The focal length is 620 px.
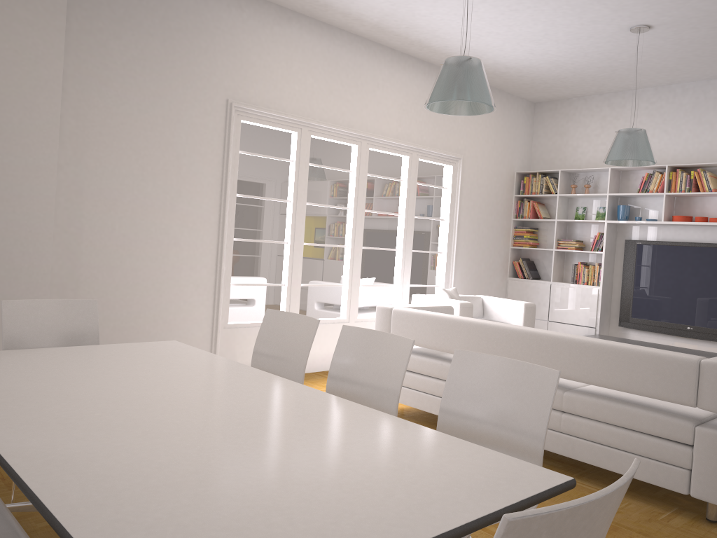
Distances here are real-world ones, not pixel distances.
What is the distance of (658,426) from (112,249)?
3.98 m

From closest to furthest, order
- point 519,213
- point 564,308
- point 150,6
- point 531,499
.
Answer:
point 531,499 → point 150,6 → point 564,308 → point 519,213

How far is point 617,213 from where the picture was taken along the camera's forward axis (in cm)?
778

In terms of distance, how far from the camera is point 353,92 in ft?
21.2

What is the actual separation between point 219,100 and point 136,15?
0.92 m

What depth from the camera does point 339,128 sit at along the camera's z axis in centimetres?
631

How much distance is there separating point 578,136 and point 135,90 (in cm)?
581

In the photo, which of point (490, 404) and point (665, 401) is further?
point (665, 401)

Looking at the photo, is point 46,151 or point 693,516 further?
point 46,151

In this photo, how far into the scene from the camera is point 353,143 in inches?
257

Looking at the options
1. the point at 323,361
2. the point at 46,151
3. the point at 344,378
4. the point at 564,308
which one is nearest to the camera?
the point at 344,378

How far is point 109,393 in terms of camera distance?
2.27 m

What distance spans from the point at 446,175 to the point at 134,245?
4.03m

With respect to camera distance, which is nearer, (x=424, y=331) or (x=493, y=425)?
(x=493, y=425)

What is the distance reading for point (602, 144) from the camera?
8.05 m

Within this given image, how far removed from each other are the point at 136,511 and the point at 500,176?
7576 mm

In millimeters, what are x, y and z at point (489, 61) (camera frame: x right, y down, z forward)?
(1492, -2203, 7054)

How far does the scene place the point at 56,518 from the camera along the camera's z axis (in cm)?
128

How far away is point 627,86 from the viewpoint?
7659 mm

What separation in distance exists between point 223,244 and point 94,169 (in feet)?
4.06

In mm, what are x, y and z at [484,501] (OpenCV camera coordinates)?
(307, 601, 1517)

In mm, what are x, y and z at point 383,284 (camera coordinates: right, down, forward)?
(281, 317, 7007)

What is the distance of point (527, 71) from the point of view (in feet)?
24.0
